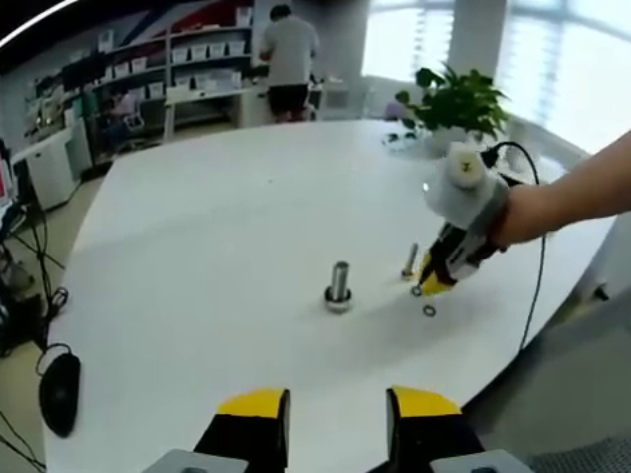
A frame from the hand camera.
Input: the camera and pixel [493, 370] more than 62 centimetres apart?
[A] Yes [B] No
Output: [B]
Input: How much distance lies between pixel [337, 453] and pixel [288, 132], point to point?
[A] 52.7 centimetres [B] 26.1 centimetres [C] 106.4 centimetres
Output: [C]
Input: What's the depth of pixel [288, 132] in this frame?
[A] 172.8 centimetres [B] 66.0 centimetres [C] 106.8 centimetres
Output: [C]
Input: Distance of pixel [326, 448] from the lens?
[A] 11.7 centimetres [B] 20.9 centimetres [C] 6.6 centimetres [D] 37.2 centimetres
Output: [B]
Input: How much larger is the depth of pixel [387, 56] than that of pixel [512, 409]?
[A] 299.4 centimetres [B] 458.9 centimetres
Output: [A]
Input: How far is pixel [337, 453] from where the picture was taken?
[A] 11.4 centimetres [B] 20.4 centimetres [C] 6.3 centimetres
Output: [B]
Input: Give me the direct distance from pixel [512, 409] to pixel [387, 56].
[A] 407.4 centimetres [B] 91.6 centimetres [C] 859.3 centimetres [D] 193.1 centimetres
Output: [A]
